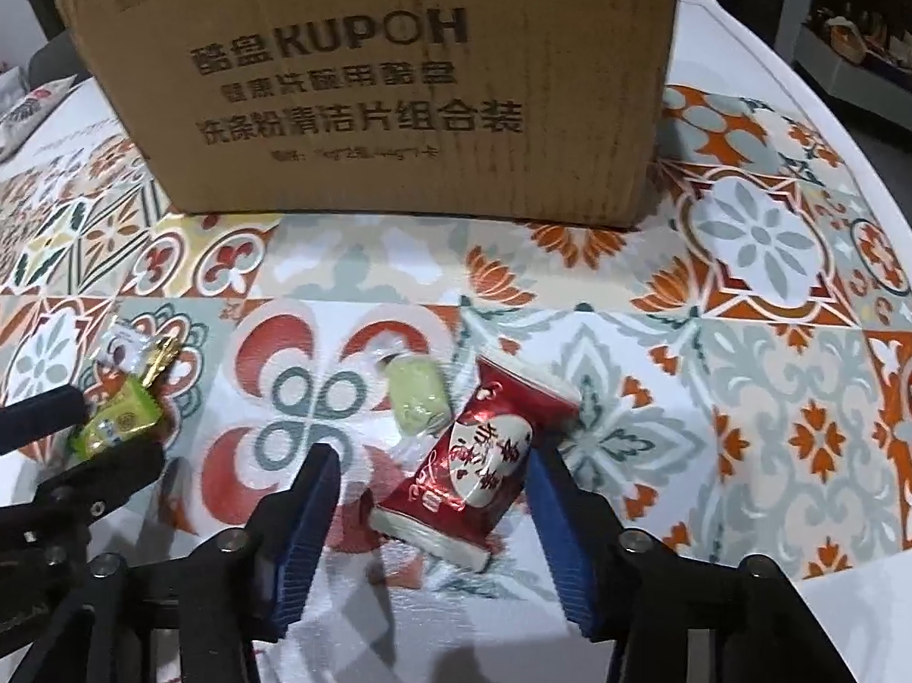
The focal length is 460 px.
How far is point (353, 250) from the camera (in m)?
0.188
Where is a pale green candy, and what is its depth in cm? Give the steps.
Pixel: (419, 400)
Edge pixels: (390, 398), (445, 386)
Apparent size = √((445 - 390)² + (398 - 386)²) = 56 px
Actual size ≈ 1.9 cm
Distance = focal length × actual size / apparent size = 460 × 1.9 / 56 = 15.6 cm
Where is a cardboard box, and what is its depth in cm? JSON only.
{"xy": [435, 21], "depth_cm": 11.1}
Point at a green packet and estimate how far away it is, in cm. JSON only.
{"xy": [129, 413], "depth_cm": 14.8}
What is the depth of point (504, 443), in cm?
11.7
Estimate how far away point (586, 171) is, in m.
0.151
